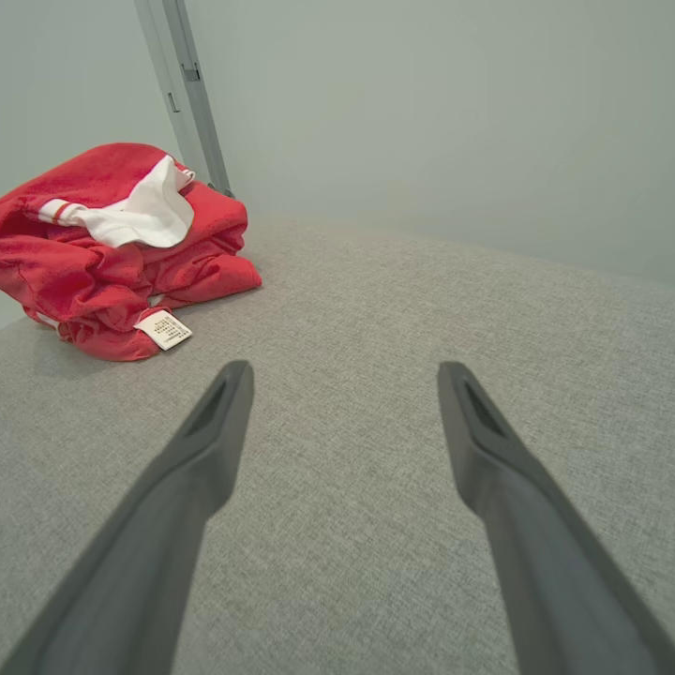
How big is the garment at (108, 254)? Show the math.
Actual size ≈ 17.5 cm
Edges: (23, 310), (212, 188)
Apparent size = sqrt((212 - 23)^2 + (310 - 188)^2) = 225 px
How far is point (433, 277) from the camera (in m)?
0.366
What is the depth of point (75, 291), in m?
0.308
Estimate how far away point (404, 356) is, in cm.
28.3
